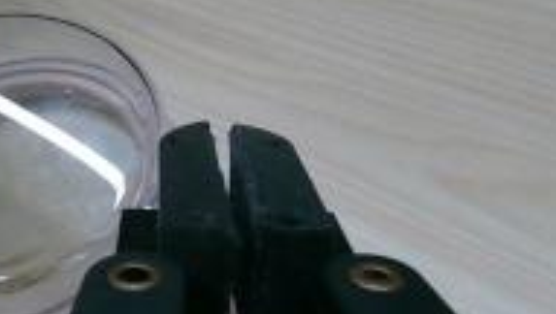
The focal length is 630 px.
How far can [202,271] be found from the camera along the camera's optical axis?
3.05 inches

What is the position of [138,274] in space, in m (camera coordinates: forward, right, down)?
(0.072, -0.016, 0.014)

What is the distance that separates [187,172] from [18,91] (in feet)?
0.238

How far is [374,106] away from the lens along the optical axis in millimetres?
274

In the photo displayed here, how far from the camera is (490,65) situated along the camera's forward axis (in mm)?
289

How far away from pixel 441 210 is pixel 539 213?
3.3cm

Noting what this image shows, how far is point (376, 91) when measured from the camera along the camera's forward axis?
0.279 meters

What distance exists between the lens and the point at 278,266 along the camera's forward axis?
0.257 ft

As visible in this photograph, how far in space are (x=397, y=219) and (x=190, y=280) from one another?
0.170 metres

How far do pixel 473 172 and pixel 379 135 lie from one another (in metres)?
0.037

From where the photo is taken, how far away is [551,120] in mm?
269

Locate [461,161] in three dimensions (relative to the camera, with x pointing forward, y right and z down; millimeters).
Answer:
(256, 68, 1)

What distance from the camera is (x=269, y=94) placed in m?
0.278

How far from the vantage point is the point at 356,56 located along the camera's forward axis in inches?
11.52

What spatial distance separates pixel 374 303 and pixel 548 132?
0.217 m

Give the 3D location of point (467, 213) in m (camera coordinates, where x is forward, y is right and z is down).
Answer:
(0.241, 0.066, 0.020)

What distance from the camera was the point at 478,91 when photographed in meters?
0.279
